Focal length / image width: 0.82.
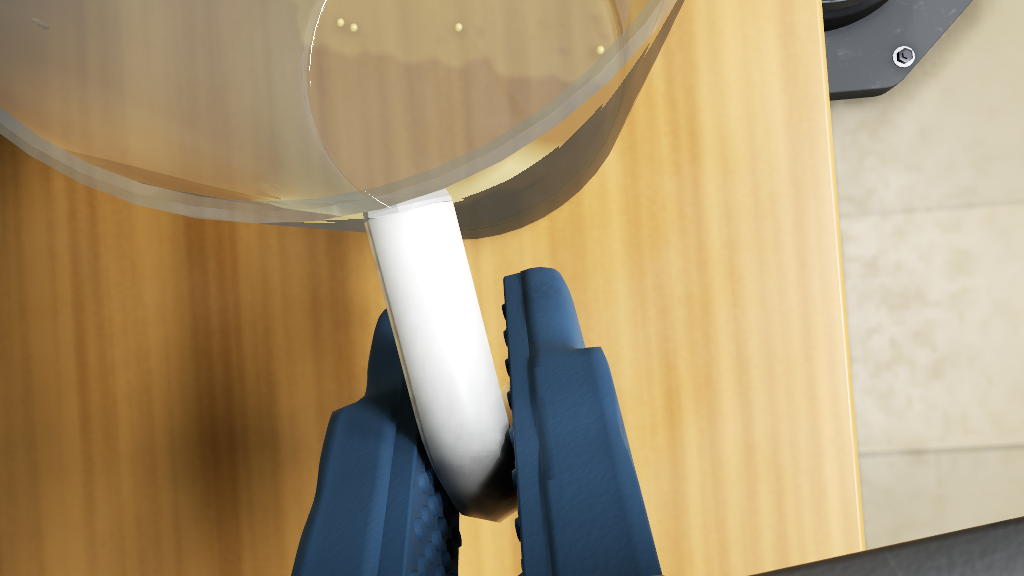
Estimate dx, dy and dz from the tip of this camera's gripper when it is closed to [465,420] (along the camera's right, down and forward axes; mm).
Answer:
(0, 9, -47)

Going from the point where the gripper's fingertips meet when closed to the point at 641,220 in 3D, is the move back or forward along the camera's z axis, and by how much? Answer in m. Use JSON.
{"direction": "forward", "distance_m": 0.077}

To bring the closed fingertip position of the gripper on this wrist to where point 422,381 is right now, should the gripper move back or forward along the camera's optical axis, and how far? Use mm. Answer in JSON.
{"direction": "back", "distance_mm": 47}

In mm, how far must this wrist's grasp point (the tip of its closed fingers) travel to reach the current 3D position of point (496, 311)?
80

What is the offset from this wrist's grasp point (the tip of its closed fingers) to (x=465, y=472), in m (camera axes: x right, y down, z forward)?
(-0.001, 0.016, -0.045)

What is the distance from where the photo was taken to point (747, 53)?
0.752ft

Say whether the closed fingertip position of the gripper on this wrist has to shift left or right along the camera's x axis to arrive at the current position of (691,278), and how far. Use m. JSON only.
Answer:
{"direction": "right", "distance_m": 0.054}

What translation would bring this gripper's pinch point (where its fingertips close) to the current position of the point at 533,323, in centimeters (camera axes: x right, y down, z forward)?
(0.9, -0.2, -2.3)

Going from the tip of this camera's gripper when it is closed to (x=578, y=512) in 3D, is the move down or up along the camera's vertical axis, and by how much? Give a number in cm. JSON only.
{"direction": "down", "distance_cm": 1.7}

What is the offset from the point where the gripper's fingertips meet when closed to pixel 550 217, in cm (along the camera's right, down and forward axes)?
(1.6, -2.7, 7.9)

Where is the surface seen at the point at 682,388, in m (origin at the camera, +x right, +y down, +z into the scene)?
(0.046, 0.027, 0.229)

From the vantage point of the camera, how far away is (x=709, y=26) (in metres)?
0.230

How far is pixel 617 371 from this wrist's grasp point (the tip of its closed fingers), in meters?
0.086

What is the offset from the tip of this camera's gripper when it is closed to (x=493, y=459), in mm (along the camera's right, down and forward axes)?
(3, 15, -44)

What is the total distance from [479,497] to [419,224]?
37mm

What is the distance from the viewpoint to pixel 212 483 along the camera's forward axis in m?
0.242

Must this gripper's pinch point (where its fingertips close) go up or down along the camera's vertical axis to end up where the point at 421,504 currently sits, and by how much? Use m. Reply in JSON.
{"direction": "down", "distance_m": 0.020}

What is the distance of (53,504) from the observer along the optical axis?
0.247 m
